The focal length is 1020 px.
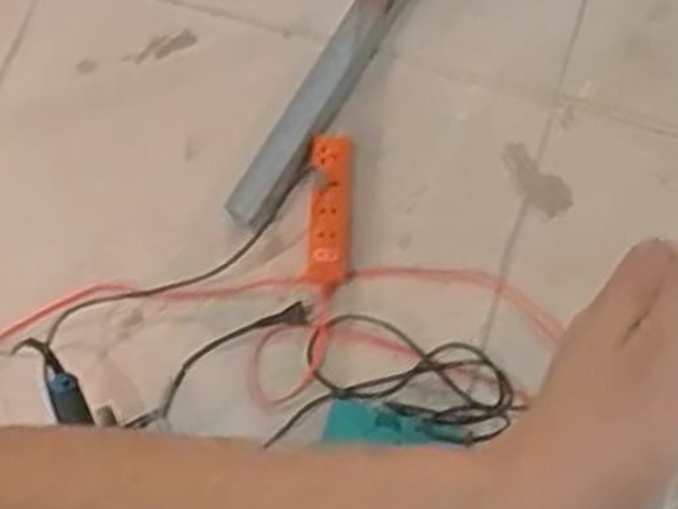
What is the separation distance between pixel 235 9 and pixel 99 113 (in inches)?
10.88

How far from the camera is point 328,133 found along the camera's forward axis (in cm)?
146.6

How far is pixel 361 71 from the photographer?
4.892 feet

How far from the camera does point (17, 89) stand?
61.86 inches

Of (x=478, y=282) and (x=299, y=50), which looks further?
(x=299, y=50)

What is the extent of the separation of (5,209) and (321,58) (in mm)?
516

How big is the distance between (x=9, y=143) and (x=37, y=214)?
12.8 cm

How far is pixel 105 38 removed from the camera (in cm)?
158.1

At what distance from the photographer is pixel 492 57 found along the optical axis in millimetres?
1480

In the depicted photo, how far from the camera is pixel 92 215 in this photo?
4.883ft

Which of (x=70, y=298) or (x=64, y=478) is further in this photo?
(x=70, y=298)

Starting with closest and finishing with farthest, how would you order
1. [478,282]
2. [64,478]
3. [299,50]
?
[64,478] < [478,282] < [299,50]

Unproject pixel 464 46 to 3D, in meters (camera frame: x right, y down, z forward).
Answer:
(0.186, -0.308, 1.491)

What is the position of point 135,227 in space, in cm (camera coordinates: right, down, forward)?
(-29.4, -3.9, 148.3)

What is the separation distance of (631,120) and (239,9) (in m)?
0.64

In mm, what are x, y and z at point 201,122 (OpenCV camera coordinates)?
(-202, -193, 1494)

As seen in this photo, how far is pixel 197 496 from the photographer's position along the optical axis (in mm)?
341

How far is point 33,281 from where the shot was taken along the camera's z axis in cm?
147.7

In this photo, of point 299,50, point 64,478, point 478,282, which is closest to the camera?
point 64,478

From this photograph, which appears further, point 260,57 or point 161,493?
point 260,57

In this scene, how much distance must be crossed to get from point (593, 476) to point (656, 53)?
1239 mm

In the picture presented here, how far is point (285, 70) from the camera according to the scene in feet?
4.90

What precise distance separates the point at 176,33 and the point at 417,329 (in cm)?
60.2
